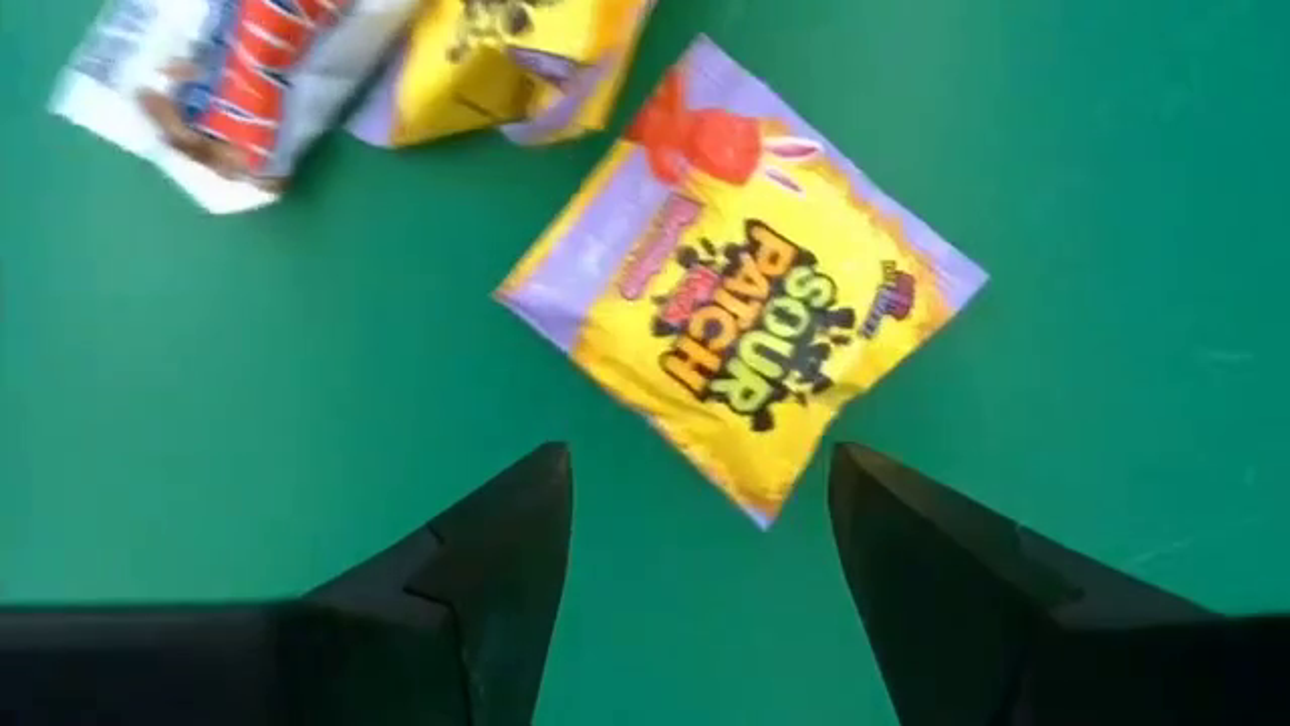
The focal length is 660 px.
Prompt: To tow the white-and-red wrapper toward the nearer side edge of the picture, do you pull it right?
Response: No

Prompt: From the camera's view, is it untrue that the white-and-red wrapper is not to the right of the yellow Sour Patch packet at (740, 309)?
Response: No

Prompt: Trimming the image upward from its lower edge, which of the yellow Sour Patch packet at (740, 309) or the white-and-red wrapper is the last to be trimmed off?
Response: The white-and-red wrapper

